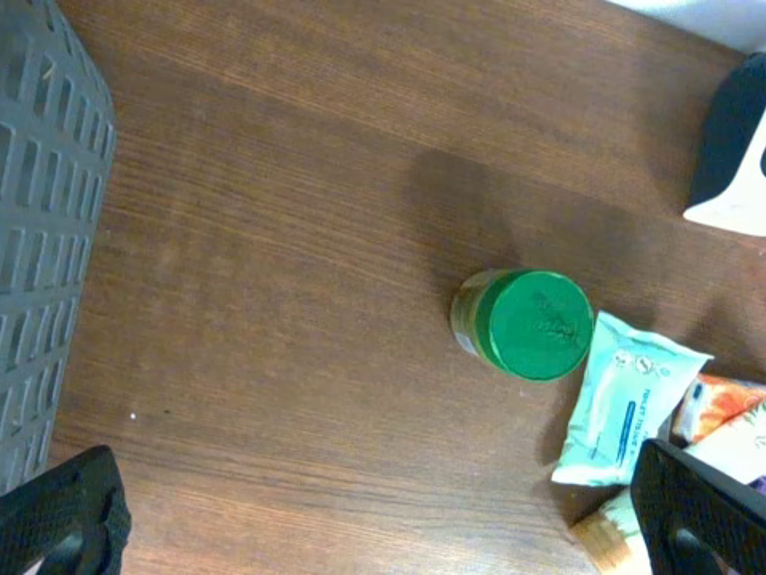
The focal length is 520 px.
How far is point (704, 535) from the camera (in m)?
0.074
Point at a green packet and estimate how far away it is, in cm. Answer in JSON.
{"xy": [643, 368], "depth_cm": 37.6}
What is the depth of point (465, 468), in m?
0.389
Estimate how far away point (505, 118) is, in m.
0.386
